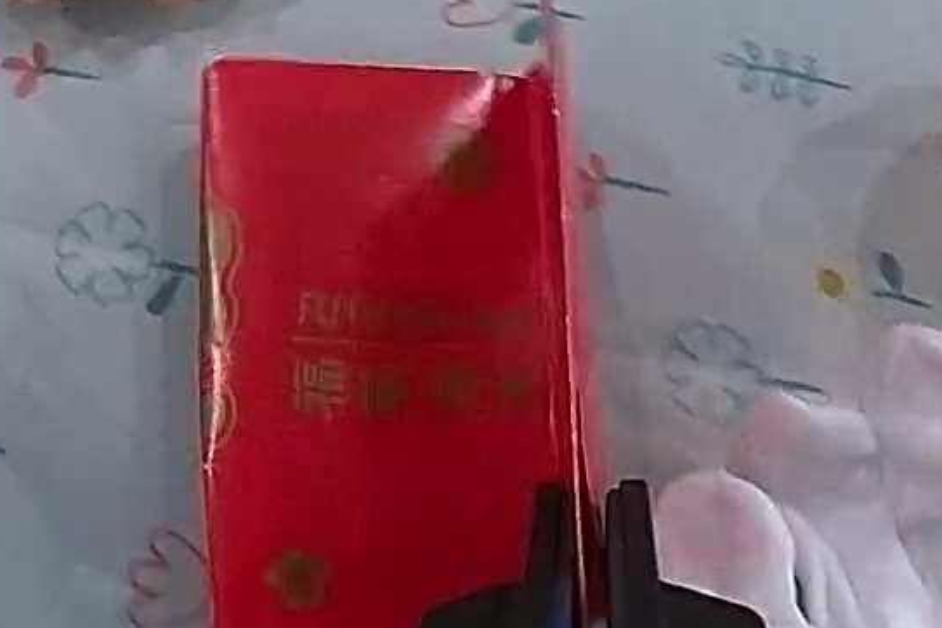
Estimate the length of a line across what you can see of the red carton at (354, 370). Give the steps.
True span ≈ 5.0 cm
Endpoints: (200, 370), (571, 370)
Span in pixels = 571 - 200 = 371 px
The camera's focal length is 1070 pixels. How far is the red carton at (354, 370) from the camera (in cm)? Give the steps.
Depth = focal length × true span / span in pixels = 1070 × 5.0 / 371 = 14.4 cm
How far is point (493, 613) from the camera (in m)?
0.10
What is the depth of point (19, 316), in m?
0.15
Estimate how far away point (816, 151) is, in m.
0.19
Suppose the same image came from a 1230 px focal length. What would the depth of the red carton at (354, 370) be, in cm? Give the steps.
Depth = focal length × true span / span in pixels = 1230 × 5.0 / 371 = 16.6 cm
